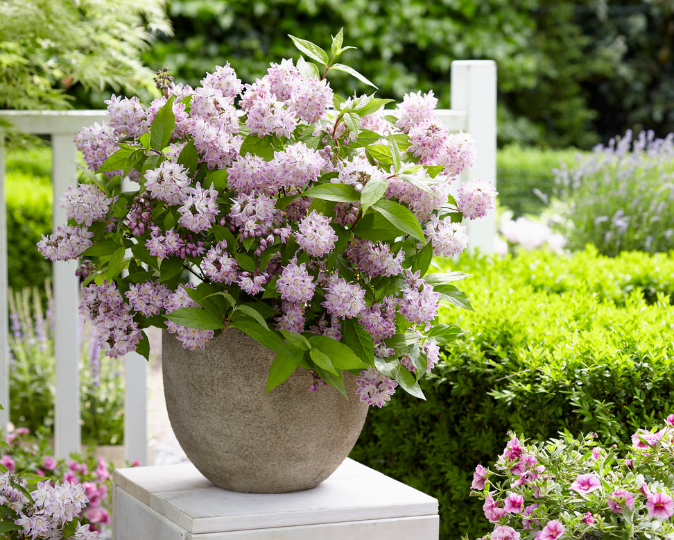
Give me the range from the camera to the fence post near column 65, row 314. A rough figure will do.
About 2.80 m.
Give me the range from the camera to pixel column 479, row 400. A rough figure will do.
About 2.21 m.
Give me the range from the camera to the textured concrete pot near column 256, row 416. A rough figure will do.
About 1.80 m.
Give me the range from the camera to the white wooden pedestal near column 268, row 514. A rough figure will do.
About 1.79 m.
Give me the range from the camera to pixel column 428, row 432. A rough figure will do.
About 2.35 m.
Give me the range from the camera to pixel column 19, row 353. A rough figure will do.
About 3.72 m.
